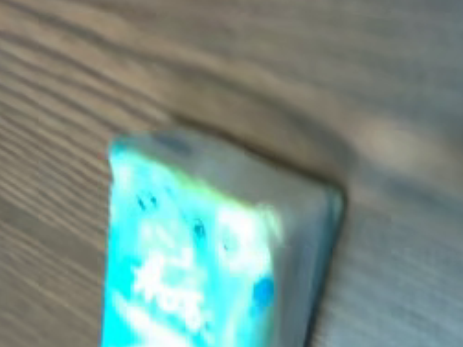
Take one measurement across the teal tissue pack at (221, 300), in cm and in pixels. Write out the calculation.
Physical size ≈ 5.0 cm
Opposite edges: (106, 269), (308, 325)
Size in pixels = sqrt((308 - 106)^2 + (325 - 269)^2) = 210 px
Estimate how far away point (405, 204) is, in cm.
13.2
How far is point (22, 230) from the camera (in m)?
0.21
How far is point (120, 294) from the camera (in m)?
0.14
